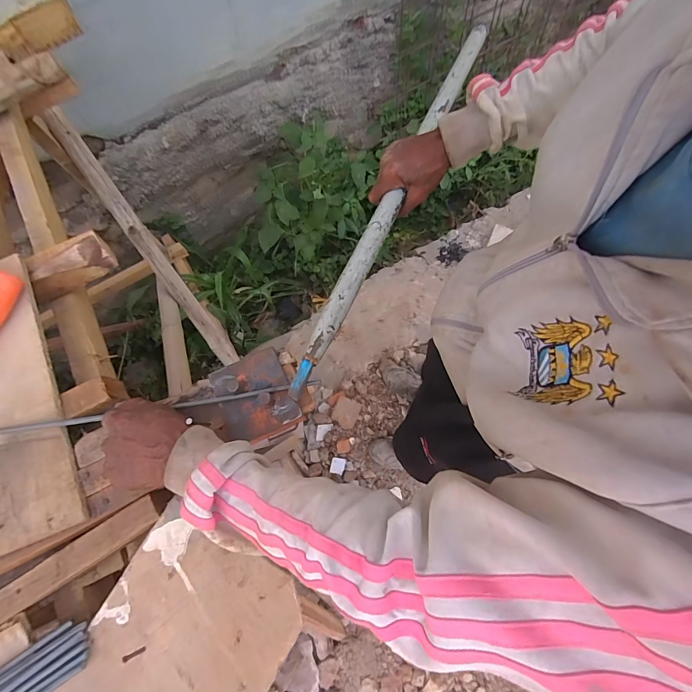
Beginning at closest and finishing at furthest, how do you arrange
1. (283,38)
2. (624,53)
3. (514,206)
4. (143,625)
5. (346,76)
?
1. (624,53)
2. (143,625)
3. (283,38)
4. (346,76)
5. (514,206)

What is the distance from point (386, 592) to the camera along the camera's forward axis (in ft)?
0.824

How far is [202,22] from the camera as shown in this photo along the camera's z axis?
1.074 m

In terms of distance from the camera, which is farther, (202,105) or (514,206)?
(514,206)

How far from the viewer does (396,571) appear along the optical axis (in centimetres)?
25.8

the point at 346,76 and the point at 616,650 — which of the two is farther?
the point at 346,76

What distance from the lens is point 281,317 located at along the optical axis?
2077 mm

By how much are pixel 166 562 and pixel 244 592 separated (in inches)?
3.82

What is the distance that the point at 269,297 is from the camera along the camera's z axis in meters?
1.699

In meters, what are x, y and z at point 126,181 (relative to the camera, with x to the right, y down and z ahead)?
(-0.807, -0.602, 1.256)

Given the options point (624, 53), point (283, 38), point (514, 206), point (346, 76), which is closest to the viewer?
point (624, 53)

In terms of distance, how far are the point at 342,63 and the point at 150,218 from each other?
1019 millimetres

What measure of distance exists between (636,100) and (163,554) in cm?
55.5

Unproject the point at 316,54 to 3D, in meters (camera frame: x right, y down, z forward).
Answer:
(-0.117, -1.142, 1.345)

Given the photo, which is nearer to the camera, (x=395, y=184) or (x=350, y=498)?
(x=350, y=498)

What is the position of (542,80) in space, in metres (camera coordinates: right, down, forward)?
(0.231, -0.313, 0.409)

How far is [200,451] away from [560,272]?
34.5 centimetres

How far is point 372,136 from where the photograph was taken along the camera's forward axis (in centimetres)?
164.3

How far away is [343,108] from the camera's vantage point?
150.1 cm

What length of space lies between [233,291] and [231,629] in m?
1.557

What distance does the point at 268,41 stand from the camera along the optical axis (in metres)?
1.223

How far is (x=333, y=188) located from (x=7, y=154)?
125.0 cm

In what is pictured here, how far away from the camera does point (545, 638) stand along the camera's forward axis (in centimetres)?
18.6
